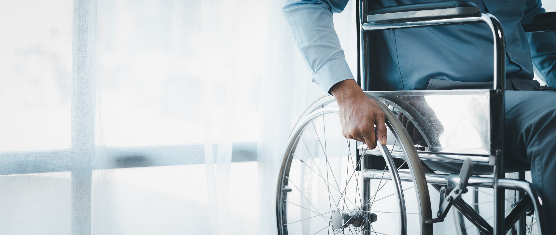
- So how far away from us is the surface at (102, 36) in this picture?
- 1.29 m.
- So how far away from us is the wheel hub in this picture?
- 0.92 m.
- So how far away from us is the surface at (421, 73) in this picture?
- 0.87 m.
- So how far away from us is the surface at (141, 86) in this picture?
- 1.36 m.
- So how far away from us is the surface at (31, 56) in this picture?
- 1.22 m.
